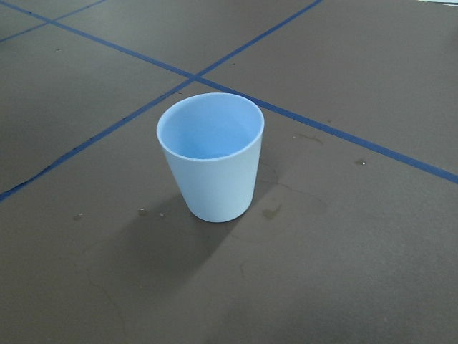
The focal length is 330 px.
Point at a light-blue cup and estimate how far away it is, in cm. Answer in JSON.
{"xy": [211, 161], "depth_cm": 21.1}
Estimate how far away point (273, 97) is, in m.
0.389
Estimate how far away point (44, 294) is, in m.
0.241
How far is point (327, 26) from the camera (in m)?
0.512
